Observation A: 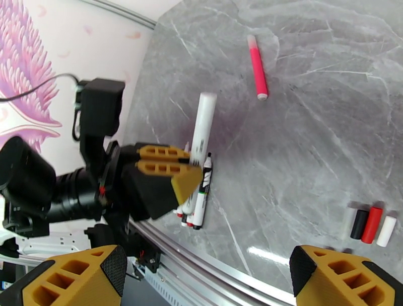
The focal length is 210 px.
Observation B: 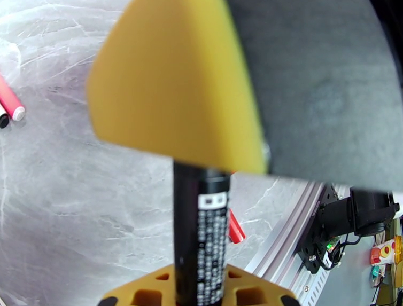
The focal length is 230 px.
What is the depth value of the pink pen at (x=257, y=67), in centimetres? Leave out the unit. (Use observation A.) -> 30.8
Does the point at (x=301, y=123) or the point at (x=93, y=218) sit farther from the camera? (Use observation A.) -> point at (x=301, y=123)
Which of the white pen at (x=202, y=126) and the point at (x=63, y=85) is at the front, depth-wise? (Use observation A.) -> white pen at (x=202, y=126)
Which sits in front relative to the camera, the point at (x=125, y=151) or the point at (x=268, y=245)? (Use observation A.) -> point at (x=125, y=151)
